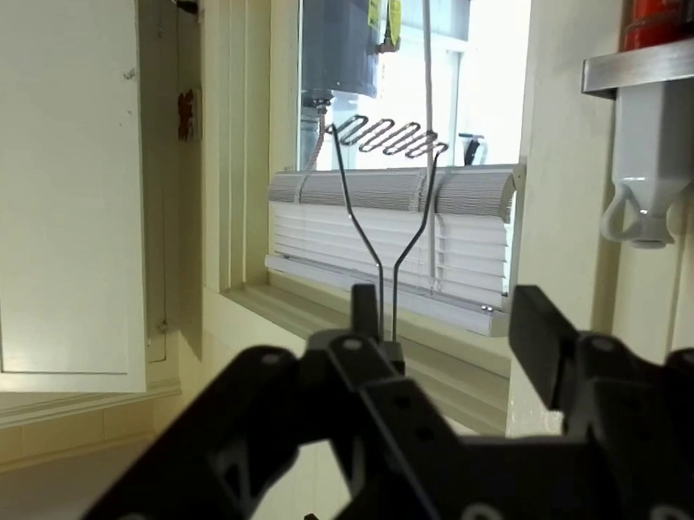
- which farther the surface at (340, 105) vs the surface at (393, 441): The surface at (340, 105)
- the surface at (317, 453) distance from the surface at (667, 249): 71.4 cm
- pale blind pixel: (314, 232)
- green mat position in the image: No green mat in view
